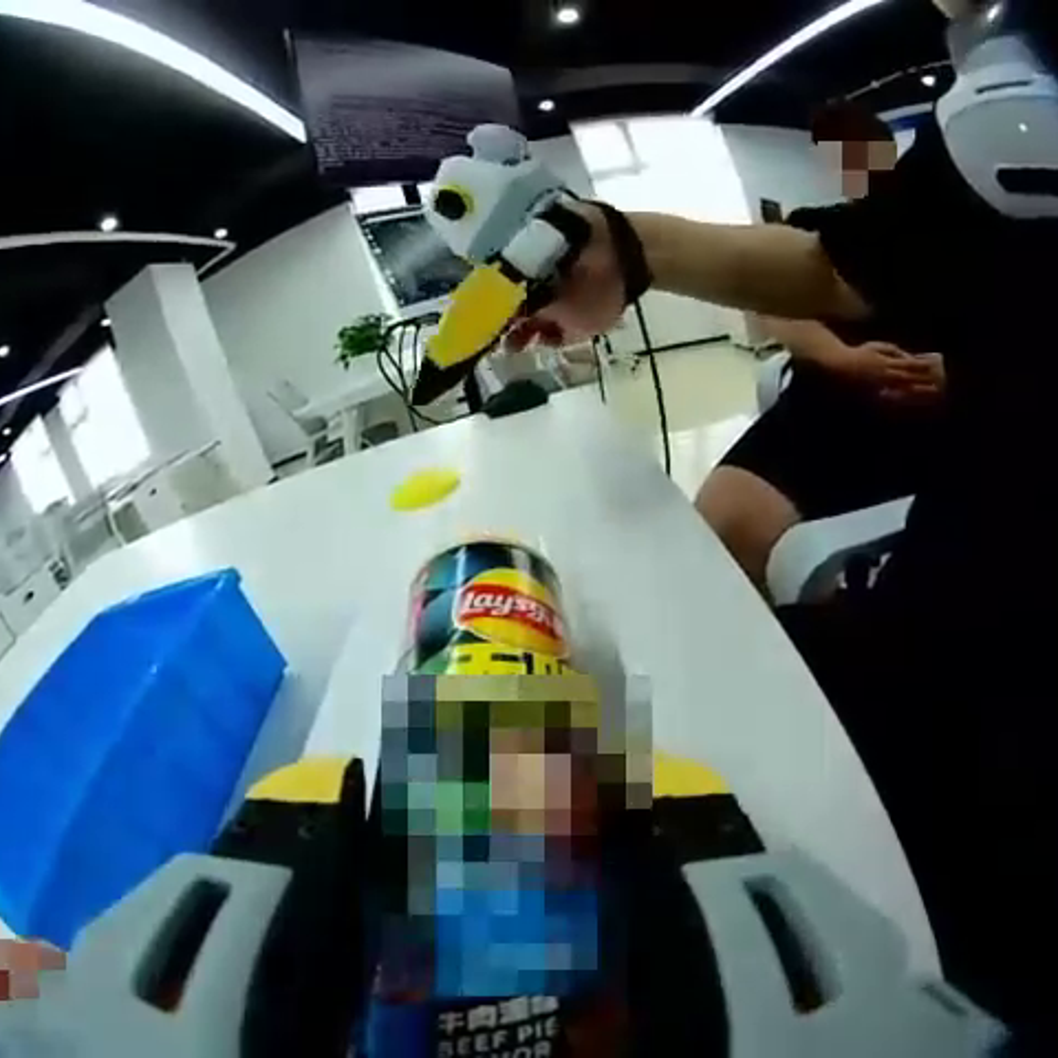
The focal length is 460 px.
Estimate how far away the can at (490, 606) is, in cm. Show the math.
Real span ≈ 5.4 cm
Edge pixels: (411, 606), (560, 606)
Apparent span = 560 − 411 = 149 px
Depth = focal length × real span ÷ apparent span = 460 × 5.4 ÷ 149 = 16.7 cm
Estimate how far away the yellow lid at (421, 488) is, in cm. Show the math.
Real span ≈ 7.1 cm
Edge pixels: (394, 497), (459, 478)
Apparent span = √((459 − 394)² + (497 − 478)²) = 68 px
Depth = focal length × real span ÷ apparent span = 460 × 7.1 ÷ 68 = 48.0 cm
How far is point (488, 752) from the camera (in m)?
0.09
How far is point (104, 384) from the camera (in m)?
3.51
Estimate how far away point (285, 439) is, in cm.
474.6
